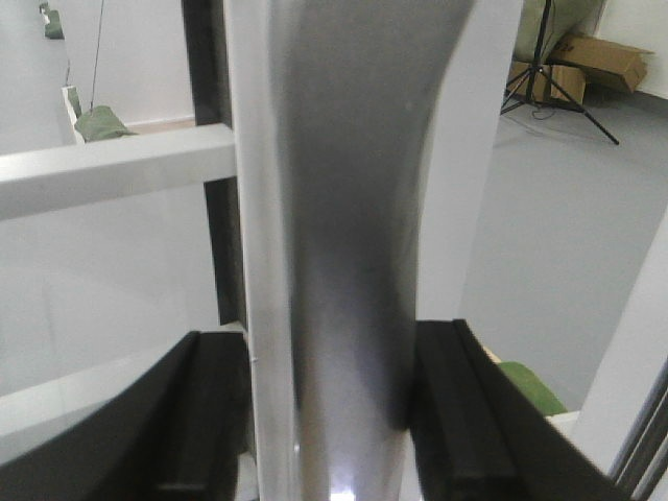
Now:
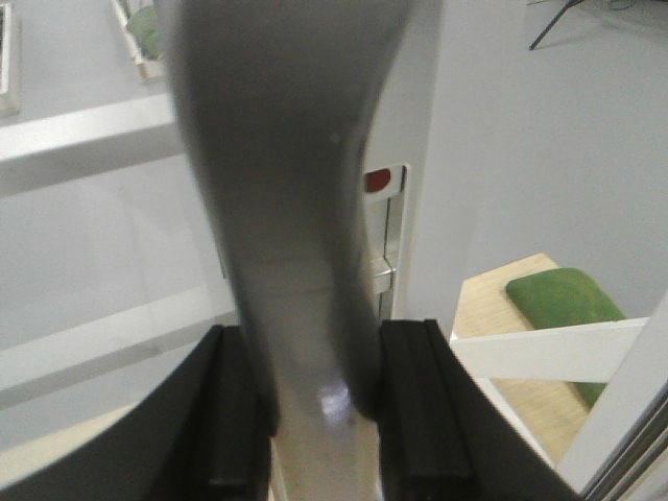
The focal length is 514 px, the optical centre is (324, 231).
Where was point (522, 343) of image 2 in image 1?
hidden
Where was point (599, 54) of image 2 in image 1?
[526, 157]
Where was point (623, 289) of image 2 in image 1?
[564, 382]
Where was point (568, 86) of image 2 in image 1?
[499, 185]
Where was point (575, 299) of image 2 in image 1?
hidden
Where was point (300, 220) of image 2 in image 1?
moved
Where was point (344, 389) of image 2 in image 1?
moved
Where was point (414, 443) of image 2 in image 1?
on the gripper
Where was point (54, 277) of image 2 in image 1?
out of view
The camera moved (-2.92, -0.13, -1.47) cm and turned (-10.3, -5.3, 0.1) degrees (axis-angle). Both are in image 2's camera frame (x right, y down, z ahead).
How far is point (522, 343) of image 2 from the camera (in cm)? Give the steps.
Match in image 1: hidden, so can't triangulate
Estimated depth ≈ 81.8 cm
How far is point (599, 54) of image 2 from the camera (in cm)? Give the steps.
Match in image 1: (526, 157)
Lens distortion: small
Corrected for the turn = (526, 157) rotated by (10.3, 5.3, -0.1) degrees = (594, 53)
Parallax in x = 594 − 599 = -5 px, too small to triangulate
Estimated depth ≈ 230.0 cm
